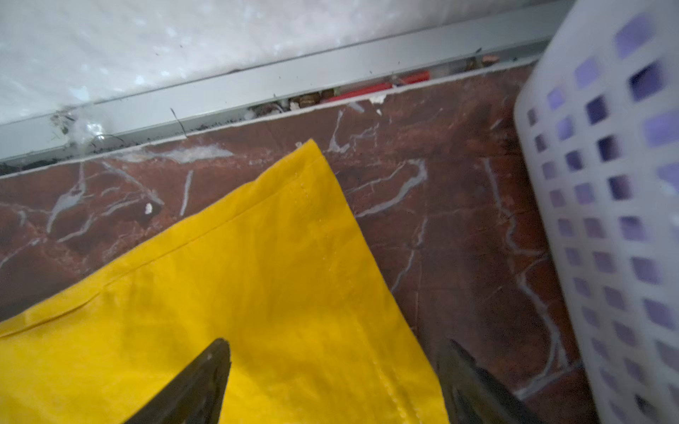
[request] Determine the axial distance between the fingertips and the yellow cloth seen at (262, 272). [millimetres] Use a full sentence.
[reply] The gripper's remaining advance to be level with the yellow cloth seen at (262, 272) is 26 millimetres.
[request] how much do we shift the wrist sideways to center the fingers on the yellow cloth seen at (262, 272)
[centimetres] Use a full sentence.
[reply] The left/right displacement of the yellow cloth seen at (262, 272) relative to the tool tip is 3.0 centimetres to the left.
